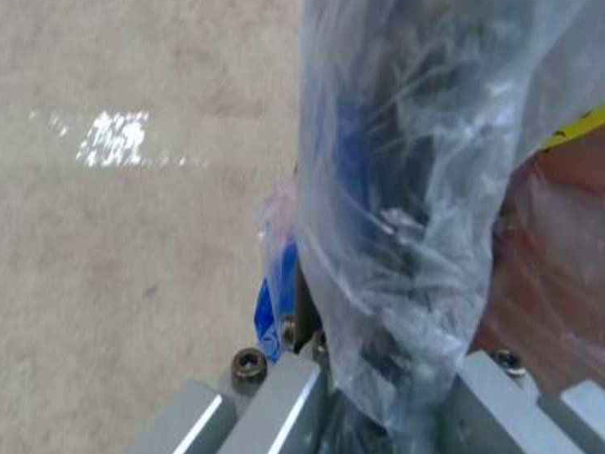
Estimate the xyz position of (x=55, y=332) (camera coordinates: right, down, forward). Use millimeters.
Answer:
(-259, 84, 423)

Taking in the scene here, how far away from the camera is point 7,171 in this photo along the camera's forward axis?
41.5cm

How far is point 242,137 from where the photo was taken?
47.4 cm

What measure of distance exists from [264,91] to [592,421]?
1.460ft

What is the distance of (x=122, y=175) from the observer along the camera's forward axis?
44.2cm

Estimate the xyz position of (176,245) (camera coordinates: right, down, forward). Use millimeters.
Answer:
(-142, 16, 456)

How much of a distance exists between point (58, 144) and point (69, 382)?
0.623 feet

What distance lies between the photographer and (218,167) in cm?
46.7

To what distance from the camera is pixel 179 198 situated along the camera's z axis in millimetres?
456

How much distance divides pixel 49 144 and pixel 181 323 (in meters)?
0.198

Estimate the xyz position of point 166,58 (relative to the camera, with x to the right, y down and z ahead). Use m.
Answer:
(-0.151, -0.141, 0.454)

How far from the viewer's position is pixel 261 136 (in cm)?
48.0

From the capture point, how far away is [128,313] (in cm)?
44.1

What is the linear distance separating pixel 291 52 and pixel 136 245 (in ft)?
0.808

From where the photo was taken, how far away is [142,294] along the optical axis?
0.445 meters

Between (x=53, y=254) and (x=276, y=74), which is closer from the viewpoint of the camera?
(x=53, y=254)

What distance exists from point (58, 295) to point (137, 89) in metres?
0.185

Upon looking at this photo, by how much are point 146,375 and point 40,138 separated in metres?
0.218

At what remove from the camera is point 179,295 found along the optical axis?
455mm
